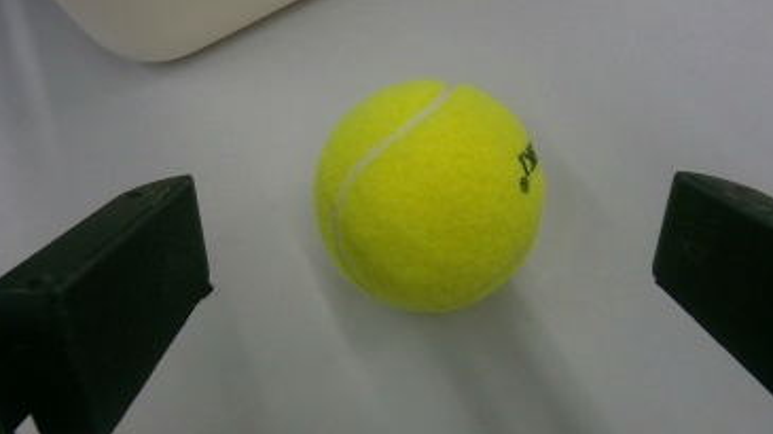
Tell me how wide the yellow tennis ball is. I need it in centimetres. Round it.
~6 centimeters.
